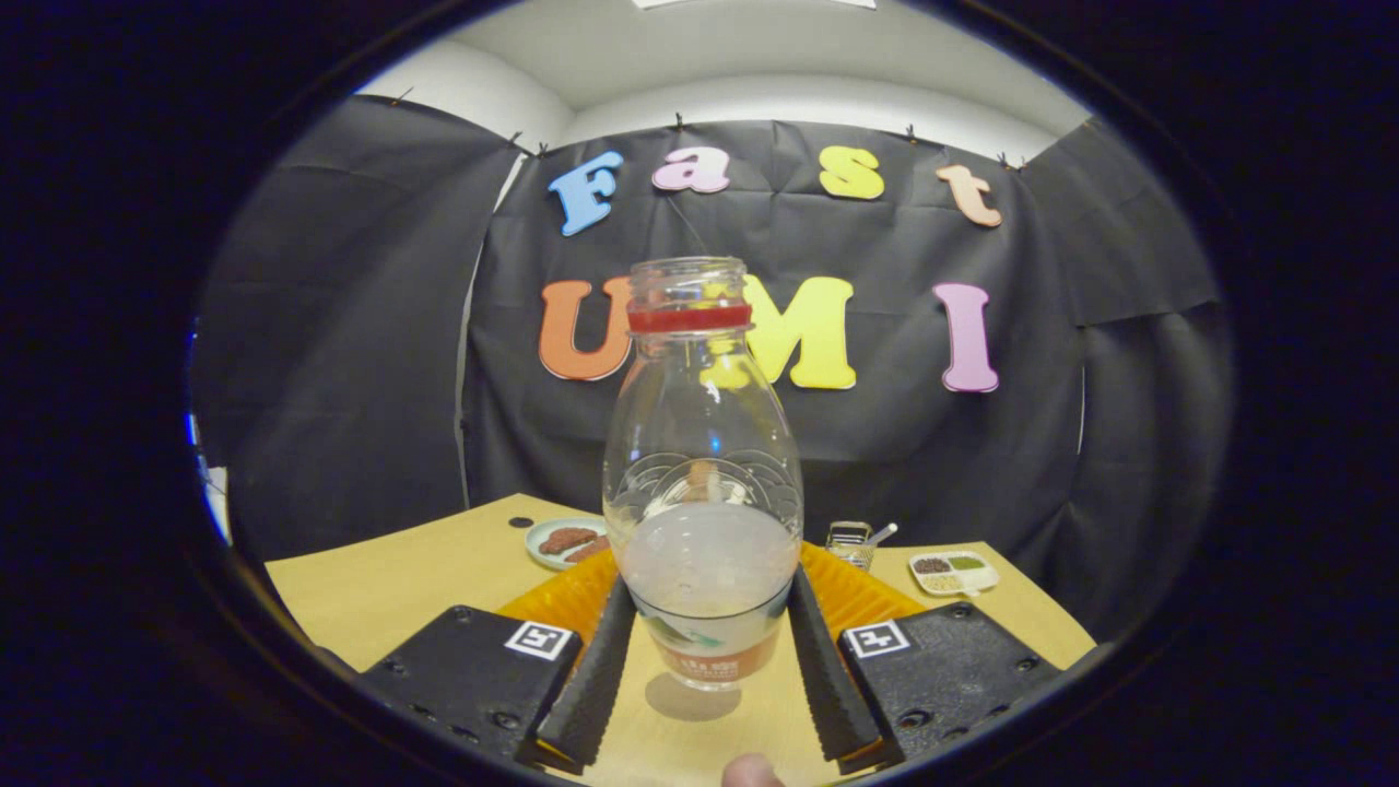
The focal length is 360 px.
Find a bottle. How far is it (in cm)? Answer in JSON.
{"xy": [702, 466], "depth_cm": 8.6}
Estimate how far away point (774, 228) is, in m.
0.797
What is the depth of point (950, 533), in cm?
63.0
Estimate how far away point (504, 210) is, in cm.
98.2
